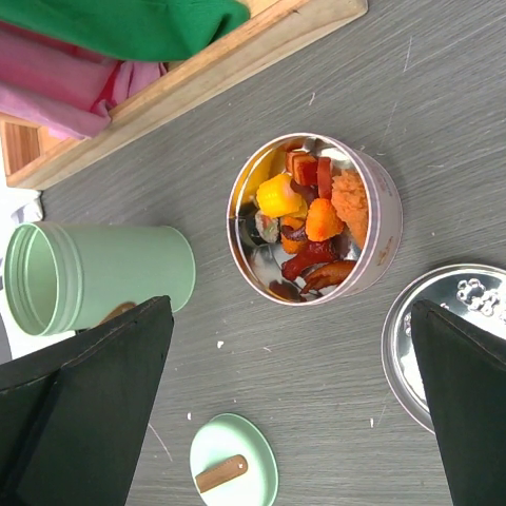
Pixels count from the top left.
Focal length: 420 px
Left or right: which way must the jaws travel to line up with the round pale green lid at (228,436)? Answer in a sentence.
From the hand's current position, the round pale green lid at (228,436) is to the left.

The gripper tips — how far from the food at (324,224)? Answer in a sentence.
From the fingertips, the distance to the food at (324,224) comes to 19.2 centimeters.

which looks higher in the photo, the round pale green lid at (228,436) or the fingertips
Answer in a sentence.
The fingertips are higher in the photo.

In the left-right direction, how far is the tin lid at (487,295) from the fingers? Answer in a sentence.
The side offset from the fingertips to the tin lid at (487,295) works out to 14.5 centimeters right.

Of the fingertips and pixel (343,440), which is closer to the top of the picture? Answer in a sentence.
The fingertips are nearer the top of the picture than pixel (343,440).

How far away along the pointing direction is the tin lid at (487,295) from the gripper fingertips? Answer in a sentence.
In the gripper's forward direction, the gap from the tips to the tin lid at (487,295) measures 9.3 centimeters.

